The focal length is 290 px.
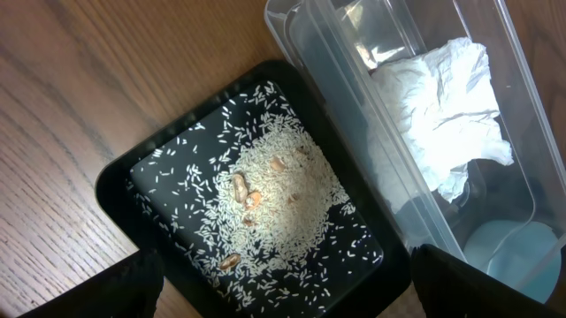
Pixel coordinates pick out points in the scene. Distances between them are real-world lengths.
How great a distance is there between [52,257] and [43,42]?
175 mm

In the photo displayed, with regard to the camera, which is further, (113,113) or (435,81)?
(435,81)

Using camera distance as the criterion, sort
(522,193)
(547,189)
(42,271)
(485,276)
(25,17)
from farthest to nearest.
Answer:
(522,193) > (547,189) > (42,271) > (25,17) > (485,276)

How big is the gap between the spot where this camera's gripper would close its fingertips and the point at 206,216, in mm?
190

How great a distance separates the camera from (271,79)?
10.64 inches

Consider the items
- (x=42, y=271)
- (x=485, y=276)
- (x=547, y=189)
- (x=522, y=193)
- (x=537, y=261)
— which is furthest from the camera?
(x=537, y=261)

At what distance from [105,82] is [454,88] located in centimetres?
31.2

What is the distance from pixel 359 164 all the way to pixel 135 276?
0.851 ft

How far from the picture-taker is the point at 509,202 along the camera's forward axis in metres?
0.33

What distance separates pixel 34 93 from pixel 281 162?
0.689 ft

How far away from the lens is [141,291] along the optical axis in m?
0.08

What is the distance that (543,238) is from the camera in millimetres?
340

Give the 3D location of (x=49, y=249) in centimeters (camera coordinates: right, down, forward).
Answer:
(-19.8, 7.5, 23.9)

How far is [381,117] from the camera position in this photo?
202 mm

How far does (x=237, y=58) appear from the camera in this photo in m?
0.26

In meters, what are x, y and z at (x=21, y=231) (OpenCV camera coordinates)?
(-0.215, 0.059, 0.232)

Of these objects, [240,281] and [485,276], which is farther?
[240,281]

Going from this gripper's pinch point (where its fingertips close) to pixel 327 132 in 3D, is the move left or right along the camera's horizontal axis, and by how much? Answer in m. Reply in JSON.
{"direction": "right", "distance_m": 0.044}

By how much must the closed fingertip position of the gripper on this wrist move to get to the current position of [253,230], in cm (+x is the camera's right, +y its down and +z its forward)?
(-3.0, 3.7, 18.9)

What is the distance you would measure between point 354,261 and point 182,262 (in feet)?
0.60

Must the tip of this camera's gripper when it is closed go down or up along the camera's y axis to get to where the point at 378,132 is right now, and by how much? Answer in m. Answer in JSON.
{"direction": "up", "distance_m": 0.054}

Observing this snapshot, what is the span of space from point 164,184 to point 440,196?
29.6cm

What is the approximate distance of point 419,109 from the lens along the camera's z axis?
11.61 inches

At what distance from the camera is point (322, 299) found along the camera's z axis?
0.32 meters

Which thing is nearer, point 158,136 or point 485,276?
point 485,276

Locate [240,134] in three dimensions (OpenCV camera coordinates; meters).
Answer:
(-0.041, -0.024, 0.268)

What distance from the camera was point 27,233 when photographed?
233 mm
